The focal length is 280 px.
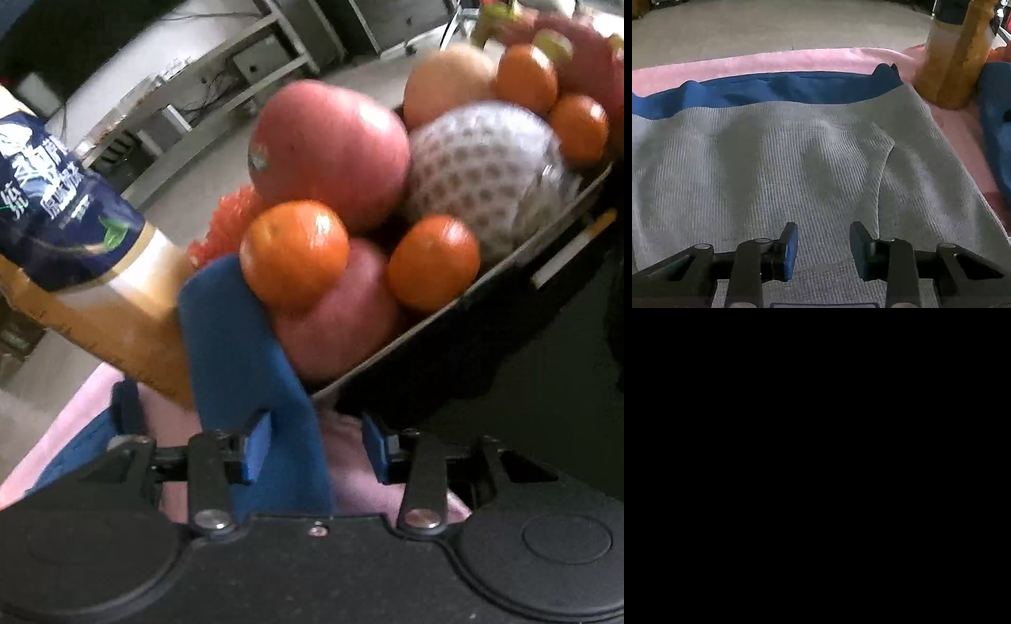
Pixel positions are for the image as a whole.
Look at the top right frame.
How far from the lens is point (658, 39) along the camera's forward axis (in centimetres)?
128.3

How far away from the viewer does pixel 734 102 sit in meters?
0.302

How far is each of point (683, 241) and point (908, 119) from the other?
24.6cm

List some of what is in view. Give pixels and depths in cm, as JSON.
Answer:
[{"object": "grey sweater", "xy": [764, 169], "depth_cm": 23.9}, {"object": "pink cloth", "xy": [756, 60], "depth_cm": 37.8}]

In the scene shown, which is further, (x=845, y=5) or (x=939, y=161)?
(x=845, y=5)

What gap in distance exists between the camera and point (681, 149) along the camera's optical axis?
24.0 centimetres

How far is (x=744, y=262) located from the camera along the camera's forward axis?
8.2 cm

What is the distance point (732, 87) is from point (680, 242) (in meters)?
0.203

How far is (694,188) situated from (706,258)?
0.154 m

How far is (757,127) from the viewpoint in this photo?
26.6cm

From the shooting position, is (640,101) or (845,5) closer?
(640,101)

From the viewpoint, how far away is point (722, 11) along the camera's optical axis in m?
1.555

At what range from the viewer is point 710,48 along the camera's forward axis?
121.0 centimetres

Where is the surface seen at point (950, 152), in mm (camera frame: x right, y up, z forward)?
(132, 2, 263)

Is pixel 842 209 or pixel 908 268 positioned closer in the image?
pixel 908 268

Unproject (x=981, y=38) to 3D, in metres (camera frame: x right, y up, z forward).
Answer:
(0.194, 0.143, 0.277)

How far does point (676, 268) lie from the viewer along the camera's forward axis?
77 millimetres

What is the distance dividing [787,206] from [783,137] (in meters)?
0.071
